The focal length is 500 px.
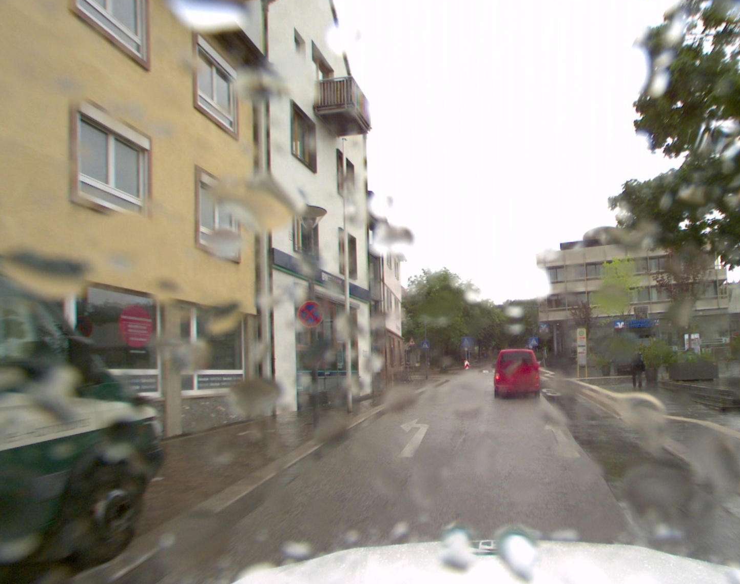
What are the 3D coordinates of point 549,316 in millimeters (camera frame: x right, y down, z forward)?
(22684, 2802, 59376)

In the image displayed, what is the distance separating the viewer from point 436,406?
15.6 m

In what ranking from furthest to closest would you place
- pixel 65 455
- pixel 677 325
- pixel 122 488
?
pixel 677 325 > pixel 122 488 > pixel 65 455

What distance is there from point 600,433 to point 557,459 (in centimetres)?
277

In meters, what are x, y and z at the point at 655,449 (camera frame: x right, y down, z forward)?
(4.55, 2.46, 6.99)

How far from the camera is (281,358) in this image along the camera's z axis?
15.6m

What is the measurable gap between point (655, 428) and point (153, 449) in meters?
8.57

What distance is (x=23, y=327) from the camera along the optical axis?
377cm

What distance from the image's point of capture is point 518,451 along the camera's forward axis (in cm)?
733

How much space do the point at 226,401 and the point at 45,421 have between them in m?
10.6

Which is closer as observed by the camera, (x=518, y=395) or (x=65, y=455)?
(x=65, y=455)

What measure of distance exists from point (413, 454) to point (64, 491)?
4.86m

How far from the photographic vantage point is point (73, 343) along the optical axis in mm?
3941

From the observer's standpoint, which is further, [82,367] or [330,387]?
[330,387]

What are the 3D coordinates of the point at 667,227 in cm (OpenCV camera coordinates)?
(589, -132, 903)

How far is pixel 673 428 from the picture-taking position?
845 cm

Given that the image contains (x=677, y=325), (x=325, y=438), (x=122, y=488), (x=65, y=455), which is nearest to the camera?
(x=65, y=455)

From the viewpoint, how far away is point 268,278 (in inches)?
606

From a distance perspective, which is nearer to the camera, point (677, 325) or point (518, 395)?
point (518, 395)

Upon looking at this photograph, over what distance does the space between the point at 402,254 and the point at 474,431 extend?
80.7 ft

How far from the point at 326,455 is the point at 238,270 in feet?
24.8

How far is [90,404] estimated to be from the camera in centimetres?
416

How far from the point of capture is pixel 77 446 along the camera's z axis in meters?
3.96
